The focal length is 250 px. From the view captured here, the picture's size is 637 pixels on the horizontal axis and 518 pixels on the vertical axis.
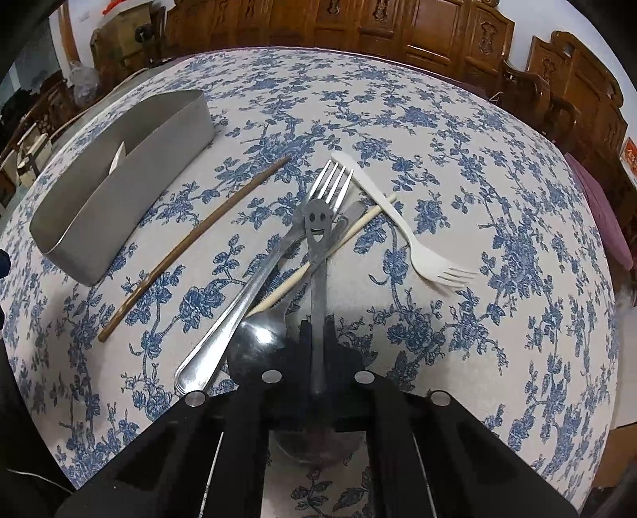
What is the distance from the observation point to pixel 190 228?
0.534 feet

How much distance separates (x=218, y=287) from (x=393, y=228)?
4.84 inches

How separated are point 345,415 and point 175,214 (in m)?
0.182

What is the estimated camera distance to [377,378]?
3.13 inches

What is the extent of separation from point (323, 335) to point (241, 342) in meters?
0.043

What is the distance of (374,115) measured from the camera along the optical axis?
0.799 ft

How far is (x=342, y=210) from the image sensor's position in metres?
0.170

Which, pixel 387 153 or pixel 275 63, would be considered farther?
pixel 275 63

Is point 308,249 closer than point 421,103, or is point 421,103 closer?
point 308,249

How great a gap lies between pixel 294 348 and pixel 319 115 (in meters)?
0.249

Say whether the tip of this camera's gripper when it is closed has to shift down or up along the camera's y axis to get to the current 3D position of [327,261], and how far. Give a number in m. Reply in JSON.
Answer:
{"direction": "up", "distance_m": 0.041}

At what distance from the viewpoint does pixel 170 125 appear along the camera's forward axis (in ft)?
0.502

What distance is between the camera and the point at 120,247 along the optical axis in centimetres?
15.3

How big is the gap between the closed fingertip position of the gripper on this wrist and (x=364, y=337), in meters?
0.025

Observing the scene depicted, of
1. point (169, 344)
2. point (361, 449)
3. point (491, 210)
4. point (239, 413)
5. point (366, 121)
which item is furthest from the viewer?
point (366, 121)

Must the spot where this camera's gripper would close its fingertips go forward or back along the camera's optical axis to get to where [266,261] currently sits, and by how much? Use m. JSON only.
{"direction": "forward", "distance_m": 0.022}

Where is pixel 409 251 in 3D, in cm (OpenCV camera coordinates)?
(6.2, -1.2, 15.7)

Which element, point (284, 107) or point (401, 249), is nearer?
point (401, 249)

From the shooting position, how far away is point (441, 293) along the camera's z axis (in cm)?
14.3

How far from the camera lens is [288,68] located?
1.108ft

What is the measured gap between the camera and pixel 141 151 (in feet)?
0.453

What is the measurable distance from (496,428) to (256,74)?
54.7 centimetres

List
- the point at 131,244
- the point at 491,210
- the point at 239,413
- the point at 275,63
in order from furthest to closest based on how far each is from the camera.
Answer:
the point at 275,63 > the point at 491,210 > the point at 131,244 > the point at 239,413

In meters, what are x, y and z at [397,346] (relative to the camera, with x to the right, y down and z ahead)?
(0.045, 0.043, 0.128)

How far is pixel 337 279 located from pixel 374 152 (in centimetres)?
13.6

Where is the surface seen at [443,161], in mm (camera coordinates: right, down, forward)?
(128, -108, 208)

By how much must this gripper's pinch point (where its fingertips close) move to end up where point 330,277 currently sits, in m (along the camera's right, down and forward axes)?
(0.007, -0.031, 0.018)
